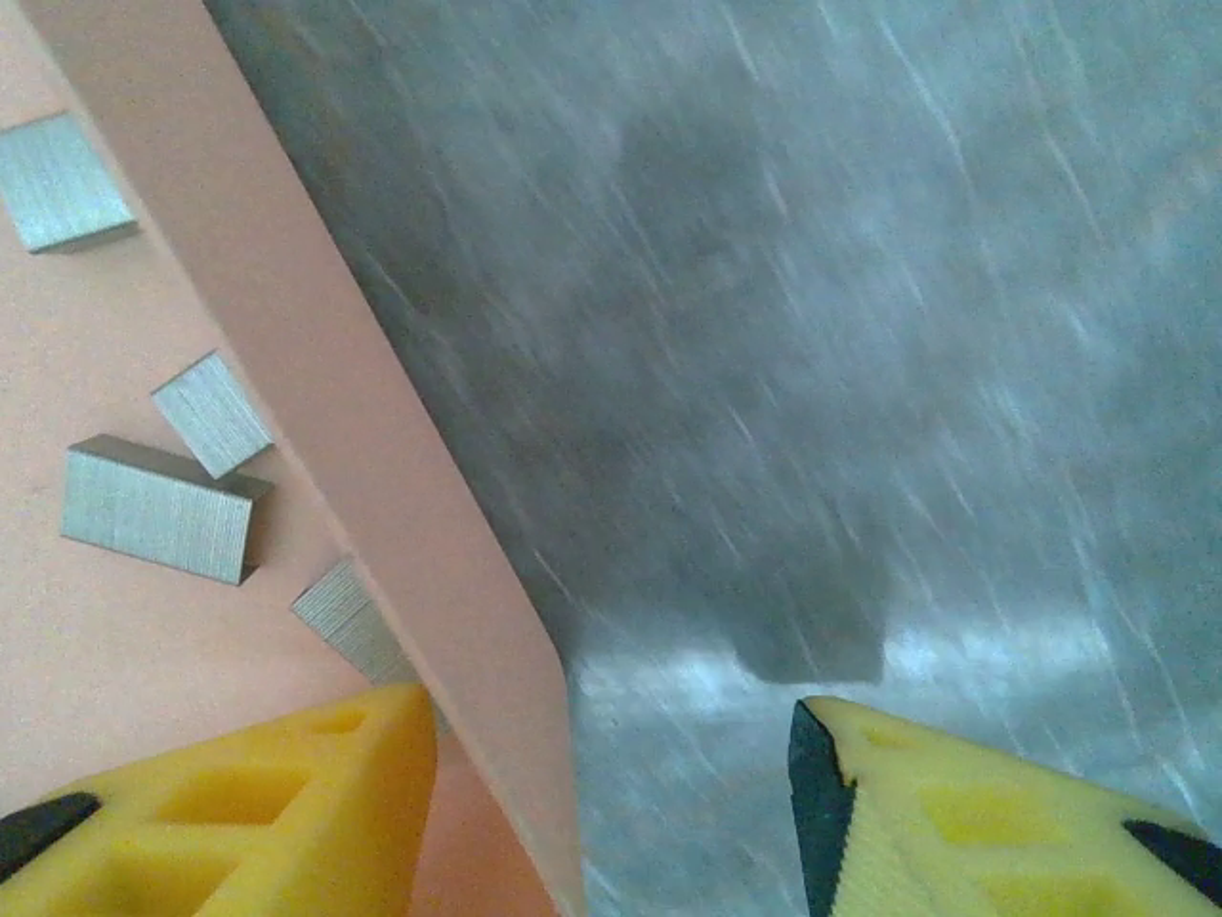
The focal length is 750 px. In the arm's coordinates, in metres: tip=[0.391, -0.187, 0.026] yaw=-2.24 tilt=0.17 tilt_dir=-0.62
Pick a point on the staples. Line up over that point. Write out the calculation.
Staples: pixel (163, 509)
Spot straight below the gripper: (612, 685)
Error right in the image ≈ -0.051 m
Error up in the image ≈ 0.031 m
Image right, in the arm's axes = (cos(yaw), sin(yaw)) = (cos(-2.24), sin(-2.24)) = (-0.620, -0.784)
Image up, in the arm's axes = (-sin(yaw), cos(yaw)) = (0.784, -0.620)
Move = error right * image right + error up * image up = -0.051 * (-0.620, -0.784) + 0.031 * (0.784, -0.620) = (0.056, 0.021) m
Goal = tip + move = (0.391, -0.187) + (0.056, 0.021) = (0.447, -0.166) m
Length of the move = sqrt(0.056^2 + 0.021^2) = 0.060 m
Lined up to begin with (within 0.02 m)? 0.060 >= 0.02, so no
